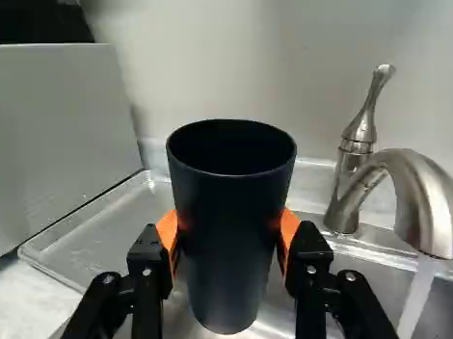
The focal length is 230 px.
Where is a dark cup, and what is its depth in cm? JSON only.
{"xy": [229, 165], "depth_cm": 18.6}
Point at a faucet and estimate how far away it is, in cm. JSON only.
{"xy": [437, 222], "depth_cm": 15.6}
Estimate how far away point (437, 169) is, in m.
0.176
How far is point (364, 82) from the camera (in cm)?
39.0
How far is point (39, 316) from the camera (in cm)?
29.3
